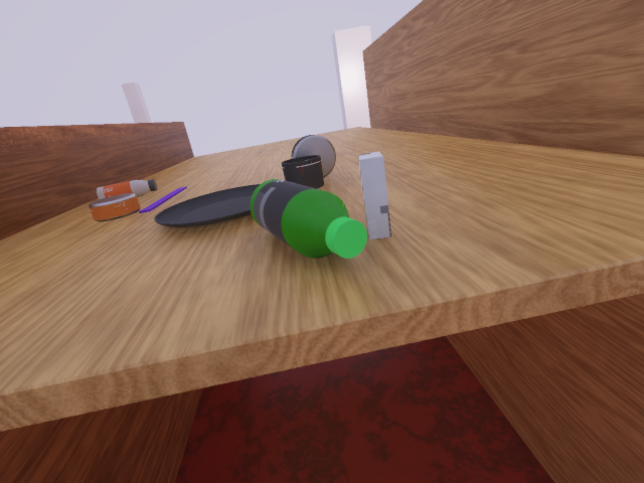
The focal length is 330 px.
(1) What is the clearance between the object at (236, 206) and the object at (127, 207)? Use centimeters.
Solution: 13
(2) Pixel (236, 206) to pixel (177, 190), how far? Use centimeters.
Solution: 35
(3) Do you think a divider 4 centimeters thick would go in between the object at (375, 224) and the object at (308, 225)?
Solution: no
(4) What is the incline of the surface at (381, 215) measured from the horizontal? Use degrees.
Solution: 90
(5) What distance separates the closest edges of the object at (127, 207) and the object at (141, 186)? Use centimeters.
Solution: 15
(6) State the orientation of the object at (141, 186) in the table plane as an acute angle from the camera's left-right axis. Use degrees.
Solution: 15
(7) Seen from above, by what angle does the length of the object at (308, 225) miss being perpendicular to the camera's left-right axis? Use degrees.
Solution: 24
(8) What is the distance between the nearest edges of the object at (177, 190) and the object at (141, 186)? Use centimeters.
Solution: 6
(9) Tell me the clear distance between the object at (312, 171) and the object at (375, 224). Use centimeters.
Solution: 24
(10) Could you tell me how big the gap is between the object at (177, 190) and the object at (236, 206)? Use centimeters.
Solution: 10
